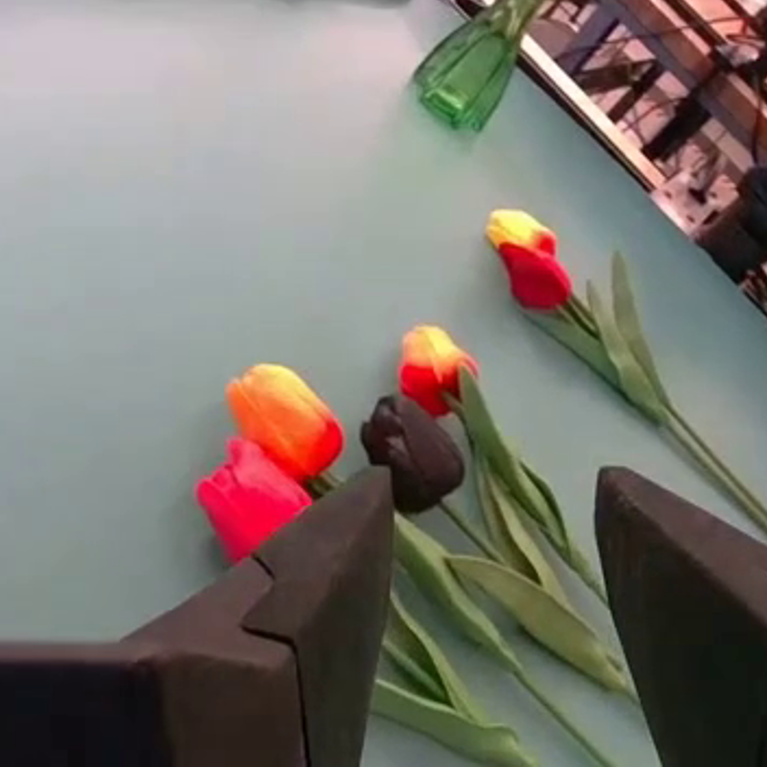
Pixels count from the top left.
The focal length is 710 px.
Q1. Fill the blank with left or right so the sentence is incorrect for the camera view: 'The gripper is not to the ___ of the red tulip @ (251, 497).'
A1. right

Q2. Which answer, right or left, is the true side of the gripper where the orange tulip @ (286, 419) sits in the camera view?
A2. left

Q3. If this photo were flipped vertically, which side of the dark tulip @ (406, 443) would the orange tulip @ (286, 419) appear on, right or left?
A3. left

